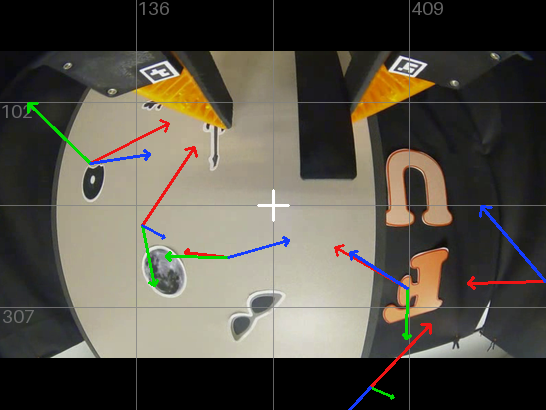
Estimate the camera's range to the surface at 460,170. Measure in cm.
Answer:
Depth: 66.2 centimeters.
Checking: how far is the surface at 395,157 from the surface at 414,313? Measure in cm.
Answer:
69.3 centimeters
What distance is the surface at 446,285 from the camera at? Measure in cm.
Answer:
Its depth is about 65.5 centimeters.
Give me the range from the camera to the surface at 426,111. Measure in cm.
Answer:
69.2 centimeters.
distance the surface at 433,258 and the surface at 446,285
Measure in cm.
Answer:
~17.5 centimeters
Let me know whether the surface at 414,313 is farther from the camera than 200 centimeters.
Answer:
nope
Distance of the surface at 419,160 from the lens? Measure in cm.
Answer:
It's roughly 68.4 centimeters from the lens.
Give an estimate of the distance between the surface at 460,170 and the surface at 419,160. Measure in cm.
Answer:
It comes to 21.7 centimeters.
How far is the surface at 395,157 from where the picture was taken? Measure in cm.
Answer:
Approximately 68.9 centimeters.
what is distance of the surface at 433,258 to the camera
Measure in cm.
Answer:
Roughly 66.5 centimeters.
